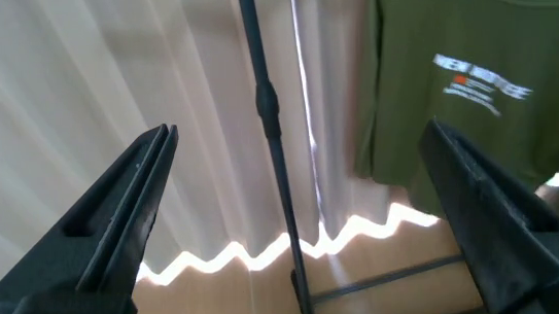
[request] Give the depth of the point at (388, 134) relative to the camera. Use a full sentence.
[reply] The distance between the camera and the point at (388, 134) comes out to 62.8 cm.
[request] does the camera sit more than 28 cm from the point at (545, 145)
(yes/no)
[reply] Yes.
[request] How far is the point at (30, 24) located from the point at (425, 102)? Use a full sentence.
[reply] The direct distance between the point at (30, 24) and the point at (425, 102) works out to 70.6 cm.
[request] Compute the norm of the vector from the point at (62, 41) to the point at (488, 120). Use a full sentence.
[reply] Going straight from the point at (62, 41) to the point at (488, 120) covers 75.0 cm.
[request] how far between the point at (549, 90) and the point at (545, 145)
Use a full sentence.
[reply] Measured in 3D, the distance from the point at (549, 90) to the point at (545, 145) is 10.1 cm.
[request] Is the point at (488, 120) or is the point at (30, 24) the farther one from the camera? Use a full sentence.
[reply] Of the point at (488, 120) and the point at (30, 24), the more distant from the viewpoint is the point at (30, 24).
